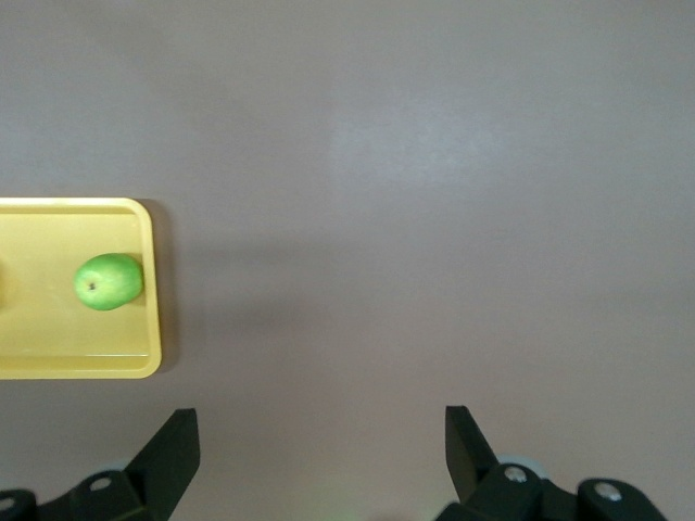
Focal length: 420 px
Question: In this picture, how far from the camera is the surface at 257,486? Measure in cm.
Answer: 68.2

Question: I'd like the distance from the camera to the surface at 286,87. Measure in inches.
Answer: 22.7

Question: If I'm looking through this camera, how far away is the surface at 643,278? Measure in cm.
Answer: 62.9

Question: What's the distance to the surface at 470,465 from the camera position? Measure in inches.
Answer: 4.6

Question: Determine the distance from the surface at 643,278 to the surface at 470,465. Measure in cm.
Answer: 65.7

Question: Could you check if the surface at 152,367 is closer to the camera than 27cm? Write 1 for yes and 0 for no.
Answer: 0

